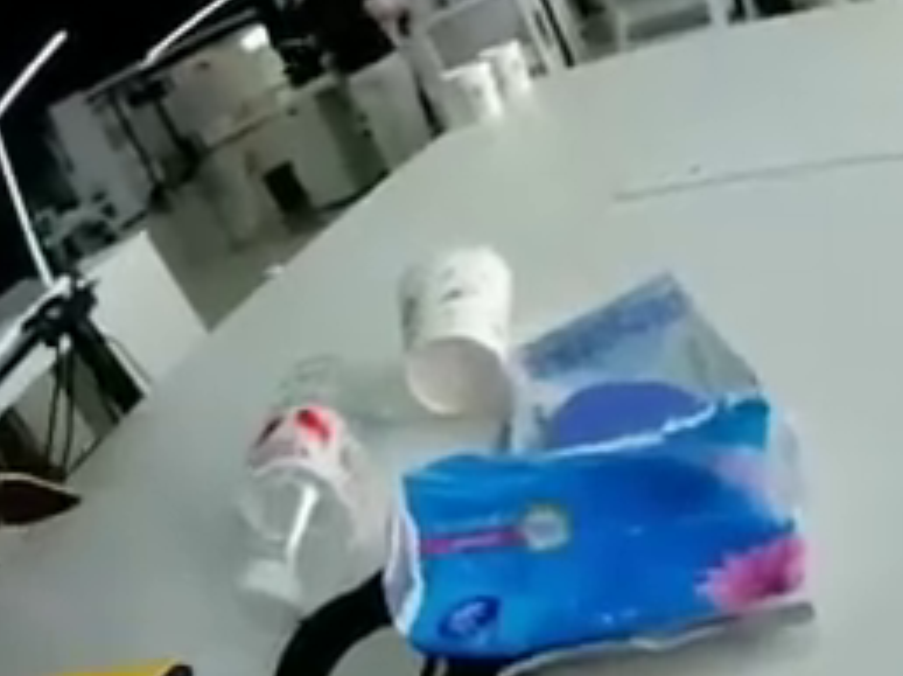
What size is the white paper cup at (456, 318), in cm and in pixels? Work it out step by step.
Physical size ≈ 9.4 cm
Edges: (456, 250), (456, 411)
Apparent size = 411 - 250 = 161 px
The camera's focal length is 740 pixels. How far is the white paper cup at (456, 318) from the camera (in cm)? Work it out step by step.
Distance from the camera = focal length · physical size / apparent size = 740 · 9.4 / 161 = 43.2 cm
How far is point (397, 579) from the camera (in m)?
0.233
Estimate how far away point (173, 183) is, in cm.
498.4
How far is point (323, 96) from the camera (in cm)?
412.5
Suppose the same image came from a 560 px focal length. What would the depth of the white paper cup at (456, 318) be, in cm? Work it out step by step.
Distance from the camera = focal length · physical size / apparent size = 560 · 9.4 / 161 = 32.7 cm
